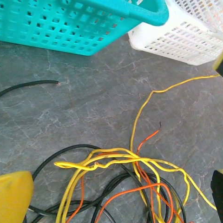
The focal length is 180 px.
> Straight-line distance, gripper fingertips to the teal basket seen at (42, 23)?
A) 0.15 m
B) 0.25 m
A)
